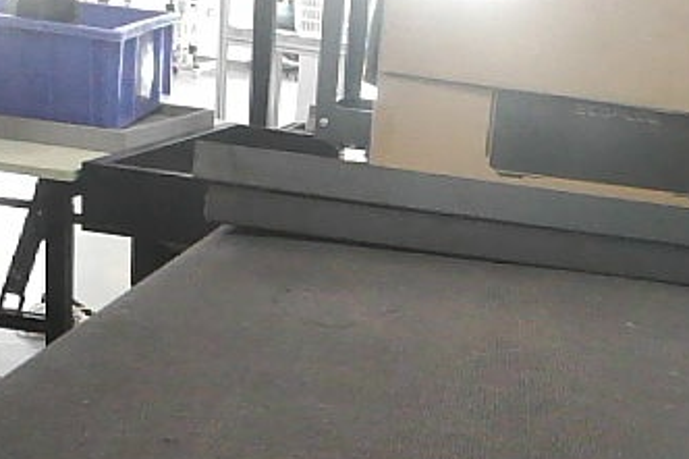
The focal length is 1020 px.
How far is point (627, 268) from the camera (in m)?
0.98
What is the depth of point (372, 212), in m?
0.97
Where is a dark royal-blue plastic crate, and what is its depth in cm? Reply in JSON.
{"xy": [40, 63], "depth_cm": 145.8}
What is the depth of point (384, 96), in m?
0.96
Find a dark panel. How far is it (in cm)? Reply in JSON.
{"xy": [615, 144], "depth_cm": 96.8}
